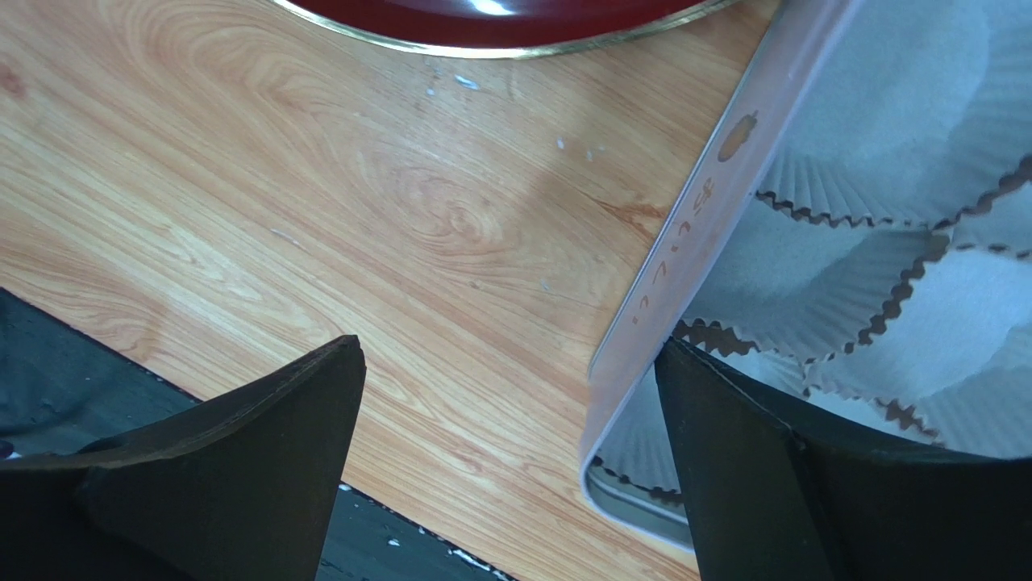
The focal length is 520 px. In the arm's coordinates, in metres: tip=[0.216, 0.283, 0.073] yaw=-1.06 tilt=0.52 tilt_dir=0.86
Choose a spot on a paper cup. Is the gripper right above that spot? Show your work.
Paper cup: pixel (804, 283)
Spot straight below the gripper: (538, 275)
Offset right in the image ≈ 0.089 m
Offset up in the image ≈ 0.008 m
Image right, in the arm's axes = (cos(yaw), sin(yaw)) = (cos(-1.06), sin(-1.06)) = (0.489, -0.872)
Image up, in the arm's axes = (-sin(yaw), cos(yaw)) = (0.872, 0.489)
Move = offset right × image right + offset up × image up = 0.089 × (0.489, -0.872) + 0.008 × (0.872, 0.489) = (0.050, -0.074) m
Goal = tip + move = (0.216, 0.283) + (0.050, -0.074) = (0.266, 0.209) m
Distance to move = √(0.050² + (-0.074)²) = 0.089 m
Lined up (within 0.02 m)? 0.089 ≥ 0.02, so no
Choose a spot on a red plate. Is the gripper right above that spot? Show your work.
Red plate: pixel (474, 29)
Spot straight below the gripper: (538, 275)
Offset right in the image ≈ -0.017 m
Offset up in the image ≈ 0.085 m
Image right, in the arm's axes = (cos(yaw), sin(yaw)) = (cos(-1.06), sin(-1.06)) = (0.489, -0.872)
Image up, in the arm's axes = (-sin(yaw), cos(yaw)) = (0.872, 0.489)
Move = offset right × image right + offset up × image up = -0.017 × (0.489, -0.872) + 0.085 × (0.872, 0.489) = (0.066, 0.056) m
Goal = tip + move = (0.216, 0.283) + (0.066, 0.056) = (0.282, 0.339) m
Distance to move = √(0.066² + 0.056²) = 0.087 m
Lined up (within 0.02 m)? 0.087 ≥ 0.02, so no
